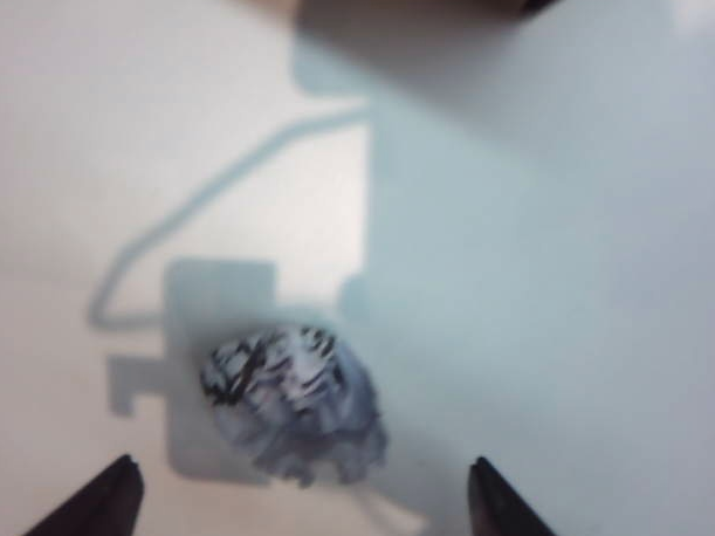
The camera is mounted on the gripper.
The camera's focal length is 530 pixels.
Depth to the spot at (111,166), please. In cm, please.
14.1cm.

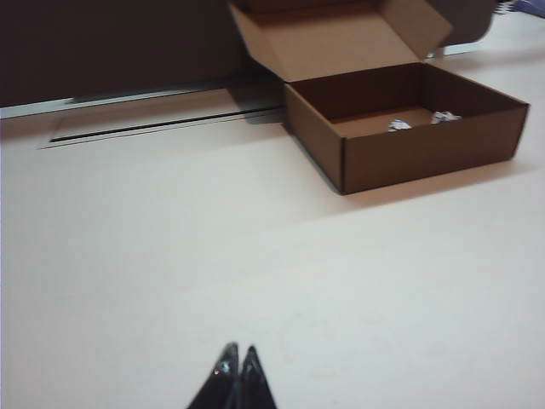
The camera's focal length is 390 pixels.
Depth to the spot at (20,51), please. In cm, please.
58.4cm.

